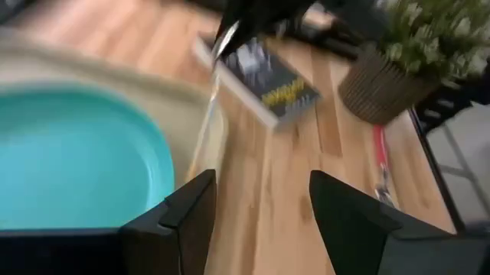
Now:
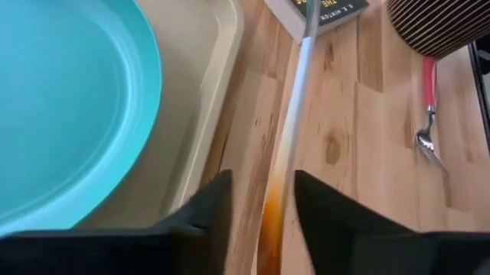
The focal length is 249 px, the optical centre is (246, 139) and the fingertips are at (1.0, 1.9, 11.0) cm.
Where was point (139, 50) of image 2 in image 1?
[156, 152]
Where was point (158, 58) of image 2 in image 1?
[169, 153]
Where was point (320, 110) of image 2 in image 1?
[292, 180]
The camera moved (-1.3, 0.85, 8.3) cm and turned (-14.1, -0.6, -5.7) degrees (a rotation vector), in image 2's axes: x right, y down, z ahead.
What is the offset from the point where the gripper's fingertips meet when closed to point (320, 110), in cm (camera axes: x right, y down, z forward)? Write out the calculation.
Same point in image 1: (292, 180)
Lens distortion: small
Without the rotation = (292, 180) rotated by (14.1, 0.6, 5.7) degrees = (293, 123)
Disparity in x = 293 − 320 = -27 px
Pixels from centre = 293 − 246 = 47 px
Depth = (focal length × move right − pixels from centre × move ahead) ÷ disparity = (249 × (-1.3) − 47 × 8.3) ÷ (-27) = (-323.7 − 390.1) ÷ (-27) = -713.8 ÷ (-27) = 26.4 cm
Right of the camera = (x − centre x) × depth ÷ focal length = (320 − 246) × 26.4 ÷ 249 = 7.8 cm
Down from the camera = (y − centre y) × depth ÷ focal length = (110 − 139) × 26.4 ÷ 249 = -3.1 cm
Offset = (right, down, depth) − fingertips = (7.8, -3.1, 26.4) − (1.0, 1.9, 11.0) = (6.8, -5.0, 15.4) cm
Between the fingers? no
